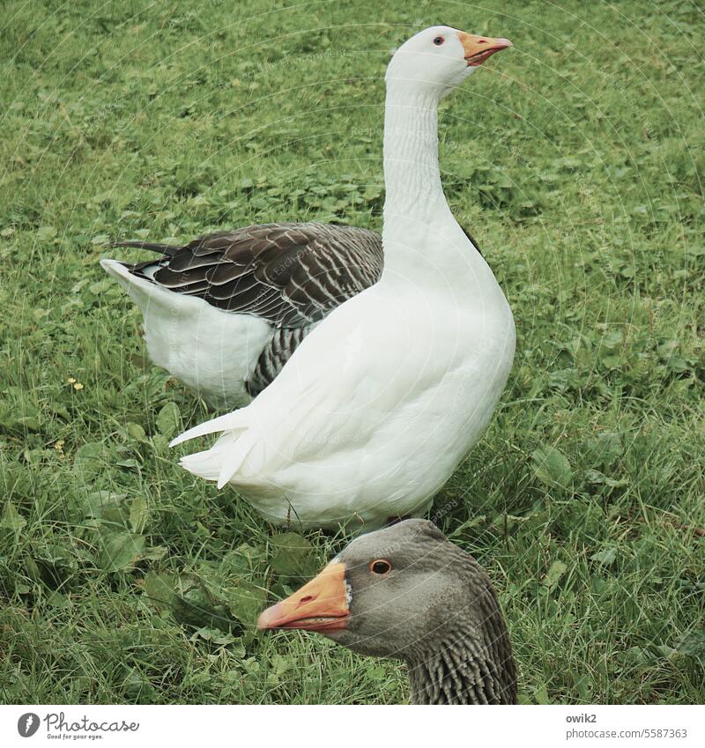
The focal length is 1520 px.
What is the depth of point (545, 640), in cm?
194.2
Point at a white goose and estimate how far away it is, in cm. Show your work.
Pixel: (384, 344)
Edges: (321, 523), (486, 40)
Apparent size = √((486 − 321)² + (523 − 40)²) = 510 px
Actual size ≈ 68.0 cm
Depth = focal length × actual size ÷ apparent size = 1520 × 68.0 ÷ 510 = 202.7 cm
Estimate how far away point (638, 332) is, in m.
2.448
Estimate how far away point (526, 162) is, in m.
2.702
